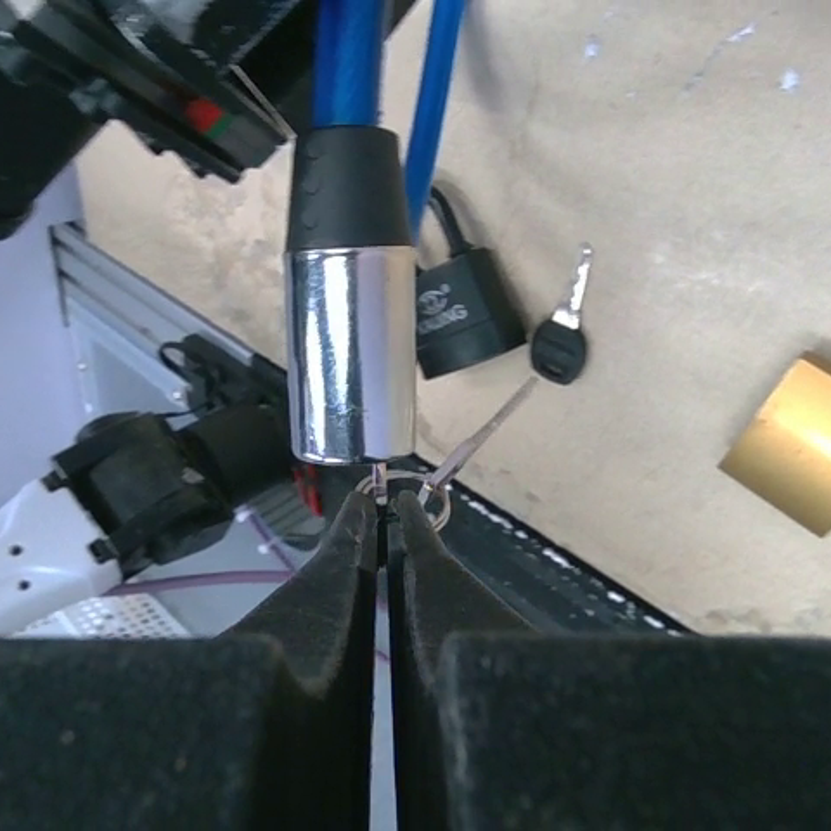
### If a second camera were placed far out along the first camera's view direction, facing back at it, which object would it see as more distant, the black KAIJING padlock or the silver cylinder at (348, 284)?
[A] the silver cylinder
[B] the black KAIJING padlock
A

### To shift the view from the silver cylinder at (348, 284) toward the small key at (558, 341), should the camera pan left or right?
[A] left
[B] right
B

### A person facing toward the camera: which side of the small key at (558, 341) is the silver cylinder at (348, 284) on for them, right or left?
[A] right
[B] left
A

